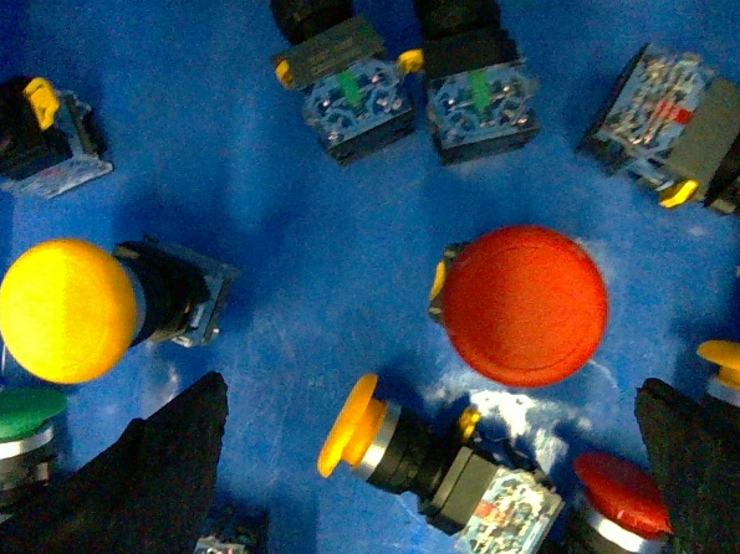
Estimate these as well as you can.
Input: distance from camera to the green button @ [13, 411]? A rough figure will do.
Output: 180 mm or so.
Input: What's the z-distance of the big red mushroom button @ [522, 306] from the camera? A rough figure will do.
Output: That's 114 mm.
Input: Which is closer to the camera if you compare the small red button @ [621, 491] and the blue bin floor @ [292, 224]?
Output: It's the small red button.
